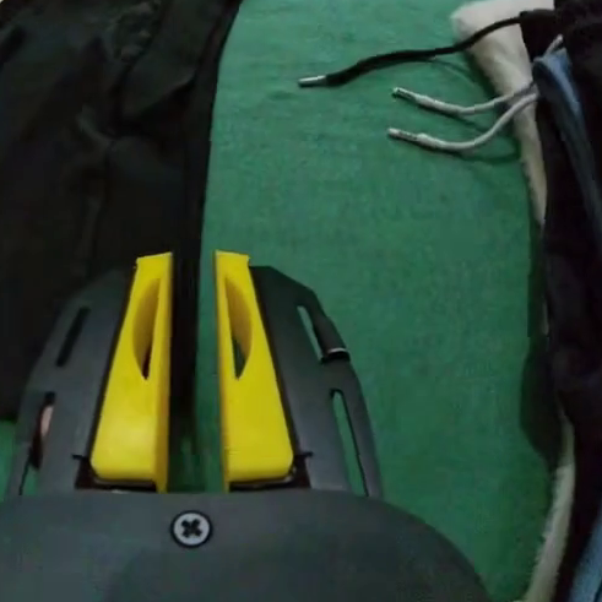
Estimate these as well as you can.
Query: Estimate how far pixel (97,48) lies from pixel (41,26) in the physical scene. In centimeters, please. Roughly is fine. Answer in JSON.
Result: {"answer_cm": 19}
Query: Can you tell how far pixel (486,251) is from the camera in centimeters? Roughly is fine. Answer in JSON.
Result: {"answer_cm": 25}
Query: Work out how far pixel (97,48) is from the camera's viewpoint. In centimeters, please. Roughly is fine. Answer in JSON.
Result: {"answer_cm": 29}
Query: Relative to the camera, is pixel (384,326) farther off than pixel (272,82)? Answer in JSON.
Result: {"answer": false}
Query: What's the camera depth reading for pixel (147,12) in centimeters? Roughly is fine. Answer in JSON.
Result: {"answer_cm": 31}
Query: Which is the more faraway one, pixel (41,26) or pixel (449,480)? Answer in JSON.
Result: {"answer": "pixel (41,26)"}
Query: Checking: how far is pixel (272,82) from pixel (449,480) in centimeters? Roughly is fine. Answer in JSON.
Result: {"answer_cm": 35}
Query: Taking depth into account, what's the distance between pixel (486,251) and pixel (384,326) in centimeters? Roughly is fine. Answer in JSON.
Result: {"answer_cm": 10}
